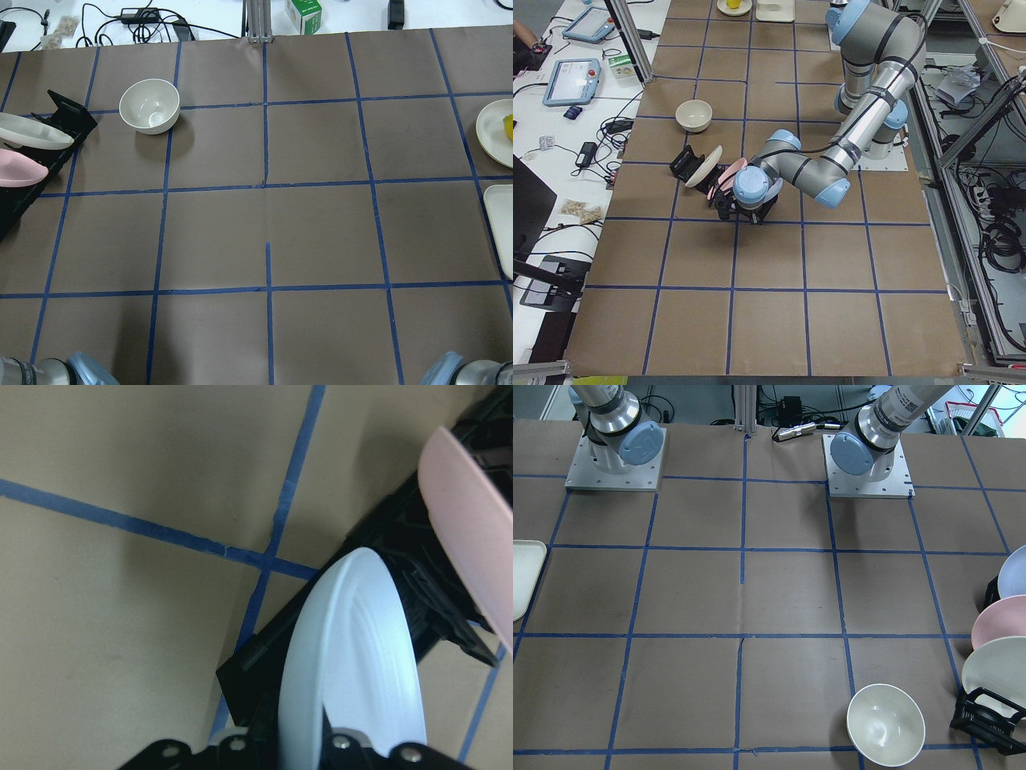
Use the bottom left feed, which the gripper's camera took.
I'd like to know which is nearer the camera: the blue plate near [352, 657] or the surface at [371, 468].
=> blue plate near [352, 657]
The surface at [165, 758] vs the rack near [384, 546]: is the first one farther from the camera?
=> Nope.
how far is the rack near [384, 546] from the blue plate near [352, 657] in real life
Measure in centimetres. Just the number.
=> 7.6
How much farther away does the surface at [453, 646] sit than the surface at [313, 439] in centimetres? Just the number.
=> 6.6
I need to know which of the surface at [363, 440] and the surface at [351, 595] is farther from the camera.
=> surface at [363, 440]
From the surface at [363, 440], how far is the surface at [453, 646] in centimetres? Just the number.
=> 19.4
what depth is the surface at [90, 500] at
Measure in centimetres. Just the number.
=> 22.8
